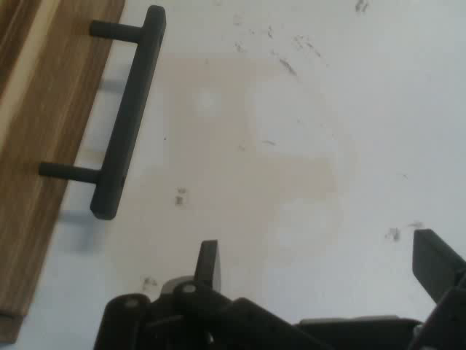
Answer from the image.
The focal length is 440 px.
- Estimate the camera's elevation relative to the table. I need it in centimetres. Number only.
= 34.4
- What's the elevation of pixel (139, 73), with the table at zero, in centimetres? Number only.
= 6.9
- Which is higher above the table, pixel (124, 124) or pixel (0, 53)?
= pixel (0, 53)
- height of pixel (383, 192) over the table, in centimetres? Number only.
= 0.0
